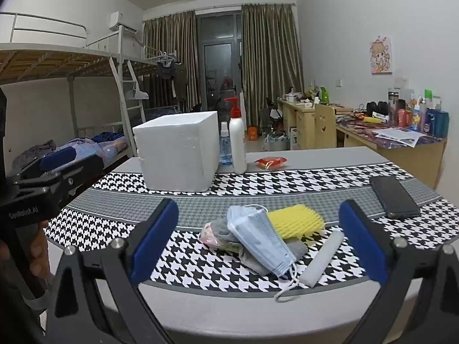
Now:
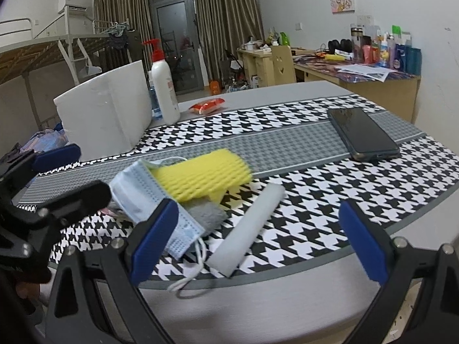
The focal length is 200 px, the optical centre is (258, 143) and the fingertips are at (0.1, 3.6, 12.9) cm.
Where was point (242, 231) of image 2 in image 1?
[319, 260]
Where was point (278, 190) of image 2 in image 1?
[339, 236]
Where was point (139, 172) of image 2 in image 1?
[261, 217]
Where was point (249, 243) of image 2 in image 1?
[324, 268]
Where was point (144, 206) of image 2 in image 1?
[262, 240]
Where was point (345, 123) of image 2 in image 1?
[382, 189]
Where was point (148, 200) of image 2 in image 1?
[264, 236]
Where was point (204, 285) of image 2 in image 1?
[293, 293]
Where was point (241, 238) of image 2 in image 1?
[319, 265]
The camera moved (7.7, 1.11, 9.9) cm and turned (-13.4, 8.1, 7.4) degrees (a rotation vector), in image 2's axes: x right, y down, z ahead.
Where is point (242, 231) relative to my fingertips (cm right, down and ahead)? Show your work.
In image 1: (319, 260)
Lens distortion: too large to triangulate
Depth ≈ 15.9 cm
Right of the camera ≈ -1.4 cm
Down from the camera ≈ 7.5 cm
From the fingertips = (right, down, depth) - fingertips = (-1.4, 7.5, 15.9) - (0.1, 3.6, 12.9) = (-1.5, 3.9, 3.0) cm
If I closed now, would that point be between the fingertips? no
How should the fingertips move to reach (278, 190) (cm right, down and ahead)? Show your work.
In image 1: (339, 236)
Lens distortion: too large to triangulate
Depth ≈ 20.0 cm
Right of the camera = (x - centre x) · depth / focal length = (278 - 258) · 20.0 / 200 = 2.0 cm
Down from the camera = (y - centre y) · depth / focal length = (190 - 143) · 20.0 / 200 = 4.7 cm
From the fingertips = (right, down, depth) - fingertips = (2.0, 4.7, 20.0) - (0.1, 3.6, 12.9) = (1.9, 1.1, 7.1) cm
If I closed now, would that point be between the fingertips? no
